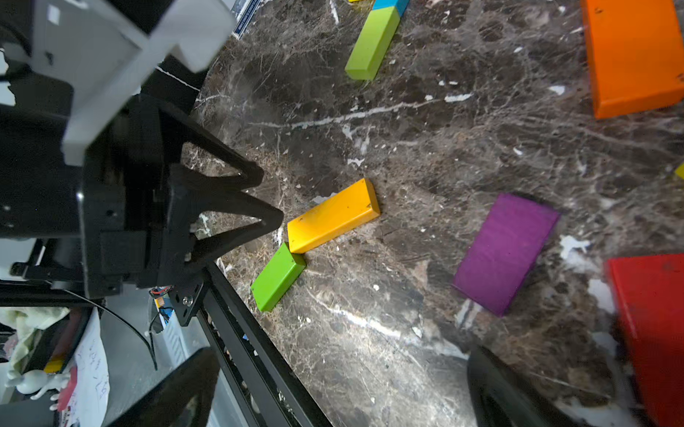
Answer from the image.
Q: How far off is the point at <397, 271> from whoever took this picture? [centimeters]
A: The camera is 18.2 cm from the point at <397, 271>.
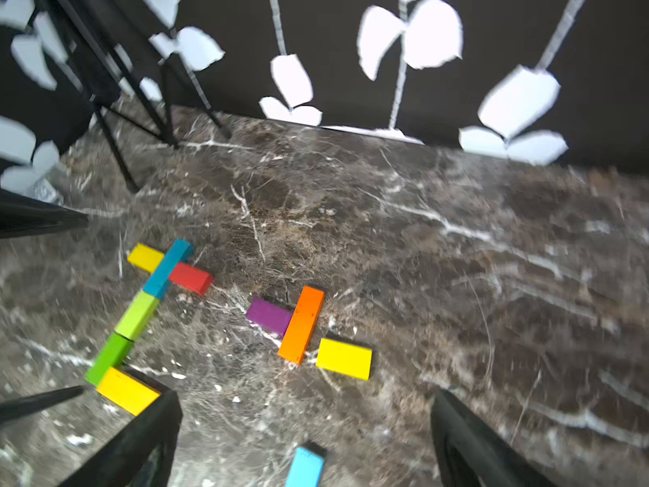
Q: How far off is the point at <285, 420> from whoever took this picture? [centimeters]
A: The camera is 30.2 cm from the point at <285, 420>.
